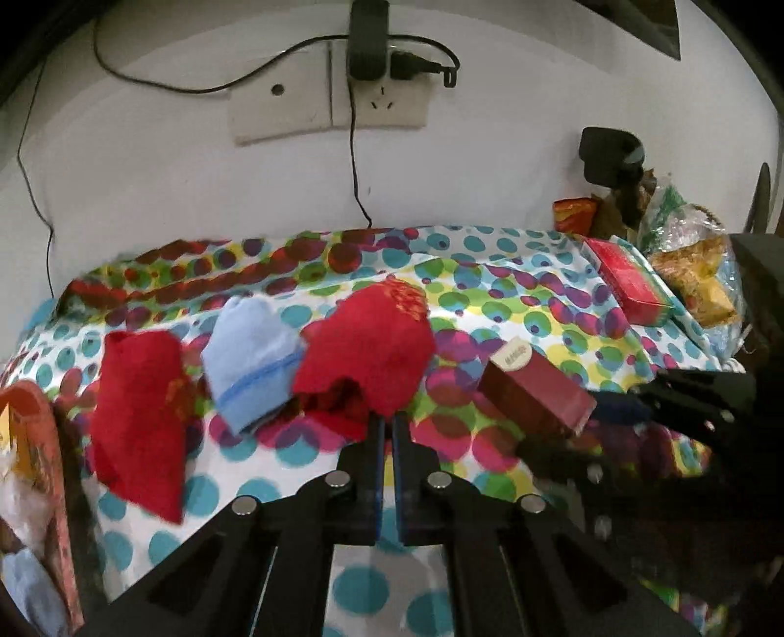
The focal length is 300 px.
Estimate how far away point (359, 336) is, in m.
0.135
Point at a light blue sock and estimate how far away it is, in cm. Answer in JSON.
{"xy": [250, 353], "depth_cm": 13.8}
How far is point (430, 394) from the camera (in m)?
0.168
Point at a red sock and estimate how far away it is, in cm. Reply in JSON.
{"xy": [365, 348], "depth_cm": 13.4}
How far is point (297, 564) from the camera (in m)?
0.048
